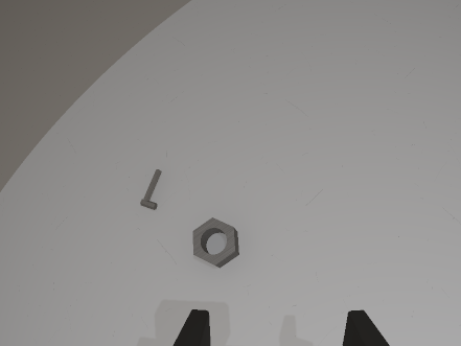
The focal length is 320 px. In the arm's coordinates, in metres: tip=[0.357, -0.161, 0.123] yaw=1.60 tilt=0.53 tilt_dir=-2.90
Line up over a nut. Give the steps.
Nut: pixel (204, 237)
Spot straight below the gripper: (286, 318)
Offset right in the image ≈ -0.063 m
Offset up in the image ≈ 0.061 m
Image right, in the arm's axes = (cos(yaw), sin(yaw)) = (cos(1.60), sin(1.60)) = (-0.029, 1.000)
Image up, in the arm's axes = (-sin(yaw), cos(yaw)) = (-1.000, -0.029)
Move = offset right * image right + offset up * image up = -0.063 * (-0.029, 1.000) + 0.061 * (-1.000, -0.029) = (-0.059, -0.065) m
New position = tip + move = (0.357, -0.161) + (-0.059, -0.065) = (0.298, -0.226) m
Distance to move = sqrt((-0.059)^2 + (-0.065)^2) = 0.088 m
Already lined up (within 0.02 m)? 0.088 >= 0.02, so no
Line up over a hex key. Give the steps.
Hex key: pixel (150, 191)
Spot straight below the gripper: (286, 318)
Offset right in the image ≈ -0.118 m
Offset up in the image ≈ 0.101 m
Image right, in the arm's axes = (cos(yaw), sin(yaw)) = (cos(1.60), sin(1.60)) = (-0.029, 1.000)
Image up, in the arm's axes = (-sin(yaw), cos(yaw)) = (-1.000, -0.029)
Move = offset right * image right + offset up * image up = -0.118 * (-0.029, 1.000) + 0.101 * (-1.000, -0.029) = (-0.098, -0.121) m
New position = tip + move = (0.357, -0.161) + (-0.098, -0.121) = (0.259, -0.282) m
Distance to move = sqrt((-0.098)^2 + (-0.121)^2) = 0.156 m
Already lined up (within 0.02 m)? 0.156 >= 0.02, so no
